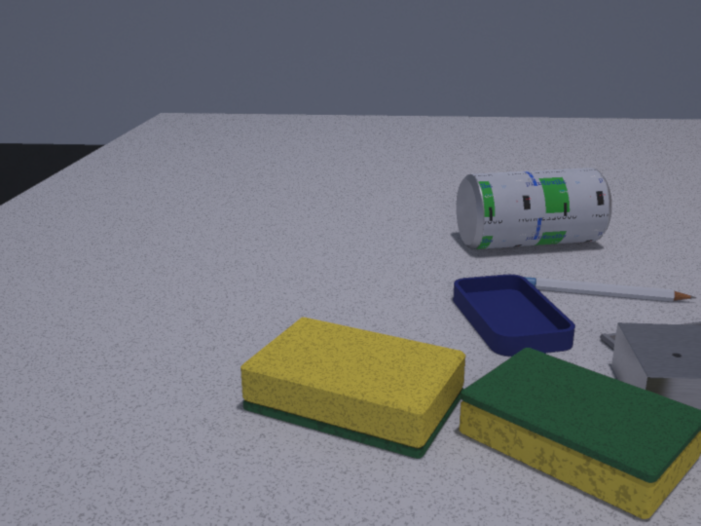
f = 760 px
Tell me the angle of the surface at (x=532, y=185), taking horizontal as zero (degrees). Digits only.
35
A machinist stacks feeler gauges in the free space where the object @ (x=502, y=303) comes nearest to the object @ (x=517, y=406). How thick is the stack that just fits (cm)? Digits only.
3.7
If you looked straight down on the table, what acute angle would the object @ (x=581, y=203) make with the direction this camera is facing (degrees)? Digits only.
80
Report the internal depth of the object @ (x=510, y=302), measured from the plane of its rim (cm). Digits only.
1.1
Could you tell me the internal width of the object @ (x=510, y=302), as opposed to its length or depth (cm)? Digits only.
5.1
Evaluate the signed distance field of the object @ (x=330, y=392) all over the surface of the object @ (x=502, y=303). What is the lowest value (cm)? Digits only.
5.7
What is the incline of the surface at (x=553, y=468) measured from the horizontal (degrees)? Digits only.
90
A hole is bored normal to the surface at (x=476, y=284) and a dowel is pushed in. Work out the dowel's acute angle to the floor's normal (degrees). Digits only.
90
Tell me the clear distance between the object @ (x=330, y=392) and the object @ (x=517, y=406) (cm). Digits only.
0.9
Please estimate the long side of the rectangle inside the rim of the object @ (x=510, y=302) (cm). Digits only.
9.3
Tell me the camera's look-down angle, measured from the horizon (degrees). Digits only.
22
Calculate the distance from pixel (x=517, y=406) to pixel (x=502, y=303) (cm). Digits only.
18.0
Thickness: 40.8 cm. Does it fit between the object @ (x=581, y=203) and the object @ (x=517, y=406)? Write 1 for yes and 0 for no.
0
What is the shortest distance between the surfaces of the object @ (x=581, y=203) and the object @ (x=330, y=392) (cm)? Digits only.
21.3
